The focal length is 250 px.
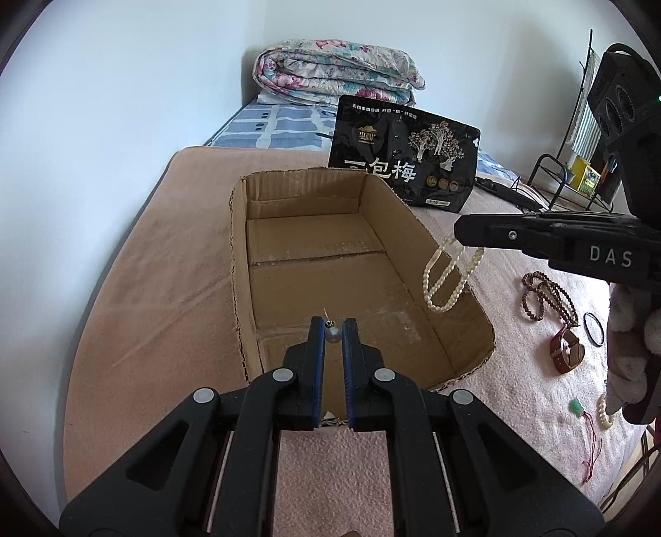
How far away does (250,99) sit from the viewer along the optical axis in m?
0.987

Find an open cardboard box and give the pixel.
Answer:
(239, 264)

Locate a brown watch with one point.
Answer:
(566, 349)

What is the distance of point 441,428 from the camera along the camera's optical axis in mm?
63

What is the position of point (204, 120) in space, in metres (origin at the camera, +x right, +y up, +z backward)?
(-0.323, 0.357, -0.521)

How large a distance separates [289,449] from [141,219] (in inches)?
13.04

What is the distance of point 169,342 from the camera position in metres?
0.178

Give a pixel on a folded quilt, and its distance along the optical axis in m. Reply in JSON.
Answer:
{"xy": [339, 72], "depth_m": 0.841}

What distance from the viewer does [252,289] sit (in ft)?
0.749

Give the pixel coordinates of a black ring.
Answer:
(594, 324)

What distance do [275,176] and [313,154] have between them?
215 mm

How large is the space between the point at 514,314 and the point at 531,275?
0.333 ft

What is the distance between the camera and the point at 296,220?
31.0cm

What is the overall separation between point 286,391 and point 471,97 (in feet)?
6.510

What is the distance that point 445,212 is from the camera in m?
0.392

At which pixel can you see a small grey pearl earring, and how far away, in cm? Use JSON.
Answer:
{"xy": [332, 334], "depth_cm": 12.2}

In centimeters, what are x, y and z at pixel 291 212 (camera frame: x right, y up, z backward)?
(-5.0, 6.0, -31.3)

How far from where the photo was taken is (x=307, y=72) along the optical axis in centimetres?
81.9

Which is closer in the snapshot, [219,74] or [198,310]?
[198,310]

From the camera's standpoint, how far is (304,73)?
2.690 ft

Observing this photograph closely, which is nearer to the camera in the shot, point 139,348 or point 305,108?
point 139,348

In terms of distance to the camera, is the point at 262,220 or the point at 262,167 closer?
the point at 262,220

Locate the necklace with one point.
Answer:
(448, 285)
